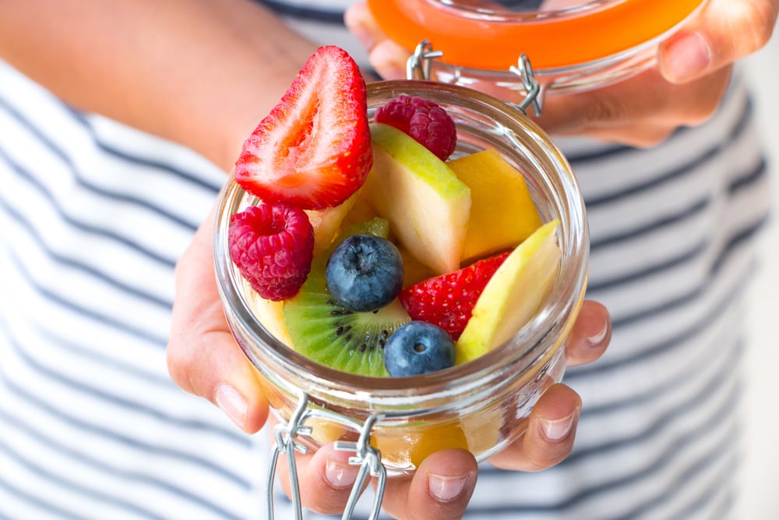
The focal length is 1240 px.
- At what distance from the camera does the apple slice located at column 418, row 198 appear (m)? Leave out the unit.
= 0.294
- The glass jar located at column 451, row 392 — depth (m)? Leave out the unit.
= 0.275
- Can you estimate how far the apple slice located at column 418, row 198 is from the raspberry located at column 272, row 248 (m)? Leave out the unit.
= 0.038
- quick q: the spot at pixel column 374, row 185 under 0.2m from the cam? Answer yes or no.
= no
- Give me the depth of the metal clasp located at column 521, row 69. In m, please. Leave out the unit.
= 0.338
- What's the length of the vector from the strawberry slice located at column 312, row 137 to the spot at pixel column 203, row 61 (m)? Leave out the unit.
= 0.140
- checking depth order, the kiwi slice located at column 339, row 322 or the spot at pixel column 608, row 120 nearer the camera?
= kiwi slice located at column 339, row 322
